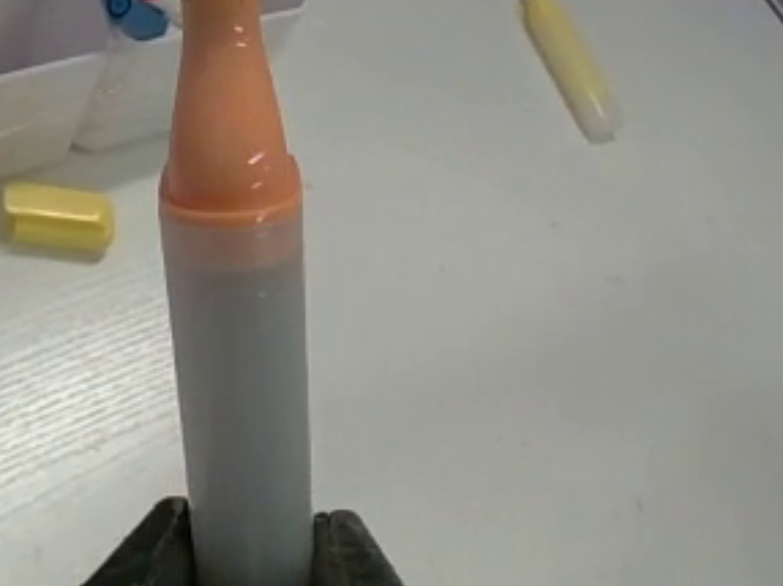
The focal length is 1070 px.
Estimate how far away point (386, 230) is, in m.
0.494
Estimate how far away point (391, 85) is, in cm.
53.3
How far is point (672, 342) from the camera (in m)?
0.547
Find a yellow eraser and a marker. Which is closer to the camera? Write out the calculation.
Yellow eraser: pixel (42, 216), depth ~ 40.5 cm
Marker: pixel (230, 178), depth ~ 9.6 cm
Depths: 9.6 < 40.5
Closer: marker
